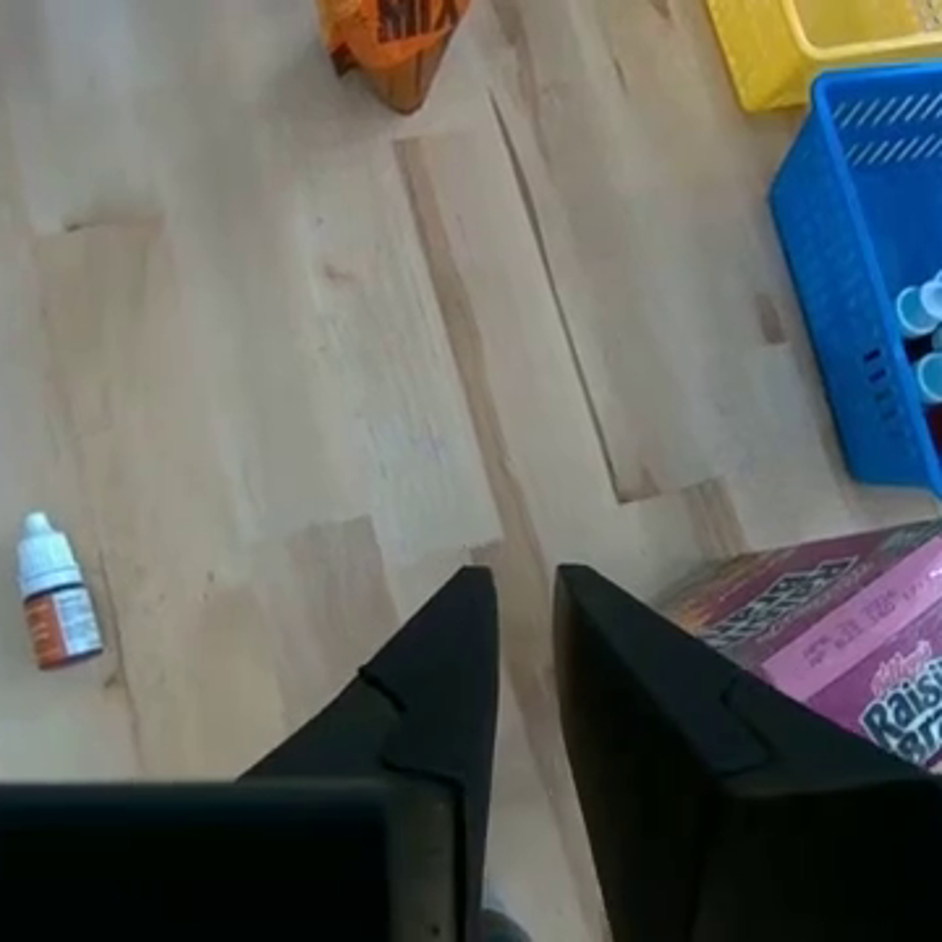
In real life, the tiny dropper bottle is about 48 mm long.
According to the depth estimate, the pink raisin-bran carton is 182 mm from the camera.
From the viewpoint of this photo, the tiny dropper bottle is 256 mm away.
